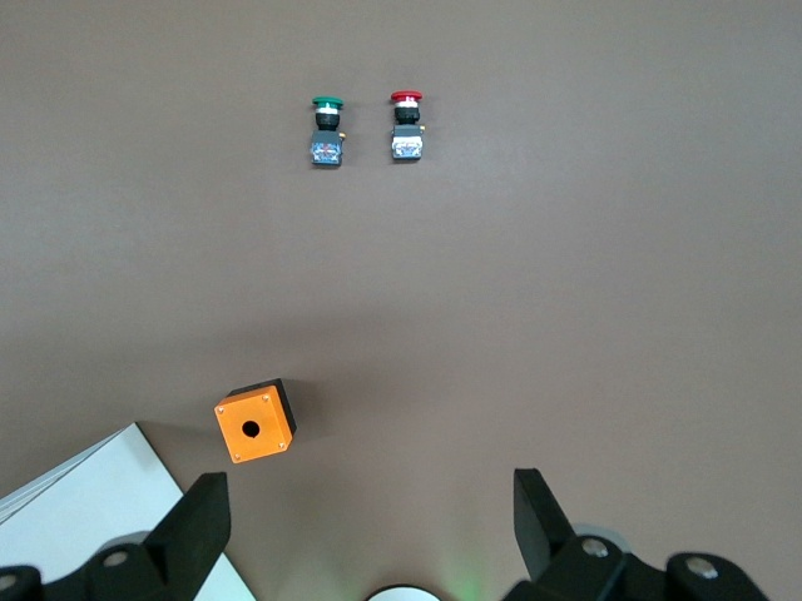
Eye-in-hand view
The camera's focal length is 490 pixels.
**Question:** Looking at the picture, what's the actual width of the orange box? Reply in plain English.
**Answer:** About 8.7 centimetres, judging by the image.

